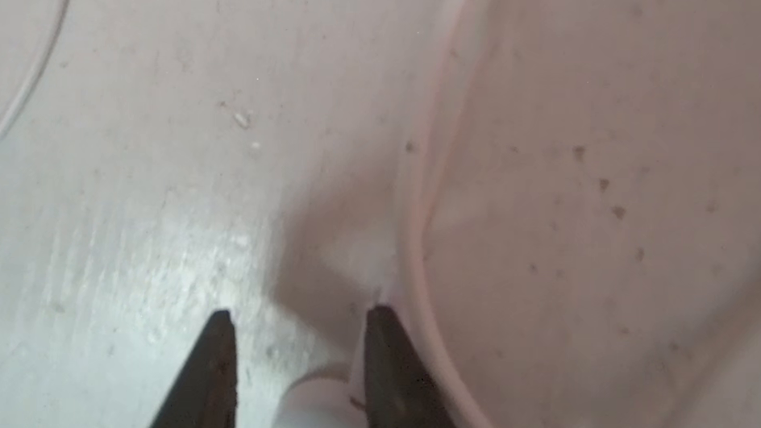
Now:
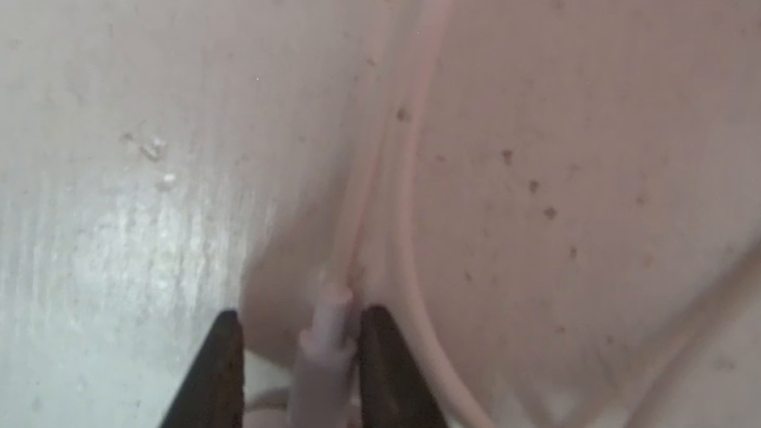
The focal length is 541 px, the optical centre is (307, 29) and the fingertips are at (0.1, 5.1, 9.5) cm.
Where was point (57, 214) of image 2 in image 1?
[151, 171]
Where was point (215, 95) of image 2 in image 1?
[306, 72]
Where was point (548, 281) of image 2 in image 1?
[611, 280]
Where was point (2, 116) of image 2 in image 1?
[113, 76]
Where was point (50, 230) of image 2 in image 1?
[143, 185]
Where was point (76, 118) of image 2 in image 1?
[178, 83]
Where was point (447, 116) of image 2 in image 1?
[524, 110]
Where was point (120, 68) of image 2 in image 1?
[223, 41]
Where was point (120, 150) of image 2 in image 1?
[215, 116]
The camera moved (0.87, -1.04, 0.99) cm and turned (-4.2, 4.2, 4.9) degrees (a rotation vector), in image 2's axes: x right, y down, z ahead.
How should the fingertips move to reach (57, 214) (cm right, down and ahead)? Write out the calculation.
In image 1: (151, 171)
Lens distortion: small
Corrected for the turn = (151, 171) rotated by (4.2, -4.2, -4.9) degrees = (121, 147)
Parallax in y = 147 - 214 = -67 px
Pixels from centre = 147 - 29 = 118 px
Depth = (focal length * move down - pixels from centre * move ahead) / parallax = (541 * (-1.04) - 118 * 0.99) / (-67) = (-562.64 - 116.82) / (-67) = -679.46 / (-67) = 10.1 cm
Right of the camera ≈ -4.7 cm
Down from the camera ≈ 3.2 cm
Offset = (right, down, depth) - fingertips = (-4.7, 3.2, 10.1) - (0.1, 5.1, 9.5) = (-4.8, -1.9, 0.6) cm
Between the fingers? maybe
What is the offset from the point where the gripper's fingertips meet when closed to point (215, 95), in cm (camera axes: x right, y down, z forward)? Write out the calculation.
In image 1: (306, 72)
Lens distortion: small
Corrected for the turn = (306, 72) rotated by (4.2, -4.2, -4.9) degrees = (268, 34)
Parallax in y = 34 - 95 = -61 px
Pixels from centre = 34 - 29 = 5 px
Depth = (focal length * move down - pixels from centre * move ahead) / parallax = (541 * (-1.04) - 5 * 0.99) / (-61) = (-562.64 - 4.95) / (-61) = -567.59 / (-61) = 9.3 cm
Right of the camera = (x - centre x) * depth / focal length = (215 - 307) * 9.3 / 541 = -1.6 cm
Down from the camera = (y - centre y) * depth / focal length = (95 - 29) * 9.3 / 541 = 1.1 cm
Offset = (right, down, depth) - fingertips = (-1.6, 1.1, 9.3) - (0.1, 5.1, 9.5) = (-1.7, -4.0, -0.2) cm
Between the fingers? no
